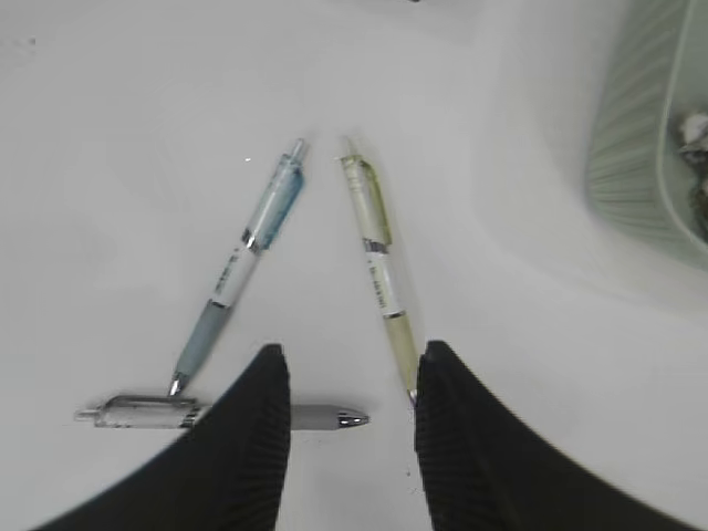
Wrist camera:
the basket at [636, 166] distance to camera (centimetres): 20.7
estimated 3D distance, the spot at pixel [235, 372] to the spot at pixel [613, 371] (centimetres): 19.6
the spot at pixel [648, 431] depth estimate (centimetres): 28.3
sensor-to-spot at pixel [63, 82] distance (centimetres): 28.2
